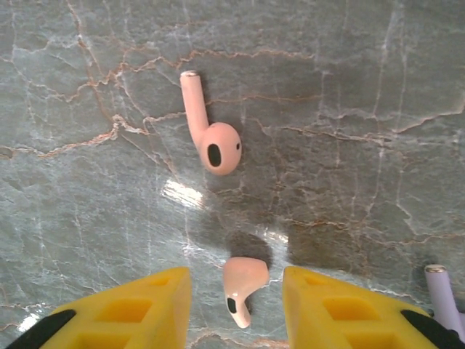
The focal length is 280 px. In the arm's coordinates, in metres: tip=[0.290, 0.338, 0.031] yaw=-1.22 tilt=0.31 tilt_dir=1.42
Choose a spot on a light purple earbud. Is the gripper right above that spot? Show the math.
Light purple earbud: pixel (445, 299)
Going straight down, the gripper lands at: (242, 265)
Gap right in the image ≈ 0.062 m
Gap up in the image ≈ 0.001 m
Image right, in the arm's axes = (cos(yaw), sin(yaw)) = (cos(-1.22), sin(-1.22)) = (0.344, -0.939)
Image up, in the arm's axes = (-sin(yaw), cos(yaw)) = (0.939, 0.344)
Move = gap right × image right + gap up × image up = 0.062 × (0.344, -0.939) + 0.001 × (0.939, 0.344) = (0.022, -0.058) m
New position = tip + move = (0.290, 0.338) + (0.022, -0.058) = (0.312, 0.280) m
Length of the move = √(0.022² + (-0.058)²) = 0.062 m
Lined up (within 0.02 m)? 0.062 ≥ 0.02, so no
